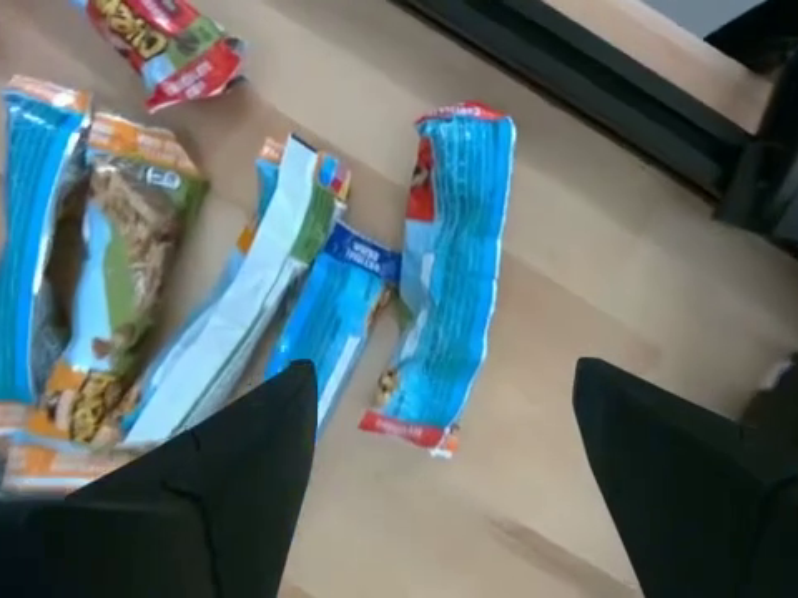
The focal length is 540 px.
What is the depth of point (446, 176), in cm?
17.2
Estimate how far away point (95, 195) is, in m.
0.184
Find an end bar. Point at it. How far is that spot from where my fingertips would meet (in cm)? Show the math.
Where the fingertips would meet: at (460, 387), depth ≈ 10.9 cm
End bar: at (453, 268), depth ≈ 17.7 cm
Forward = object depth - fingertip depth = 17.7 - 10.9 = 6.8 cm
Right of the fingertips ≈ 0.4 cm
Down from the fingertips ≈ -2.7 cm
Distance = √(forward² + right² + down²) = √(6.8² + 0.4² + (-2.7)²) = 7.3 cm
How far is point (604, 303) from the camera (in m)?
0.197
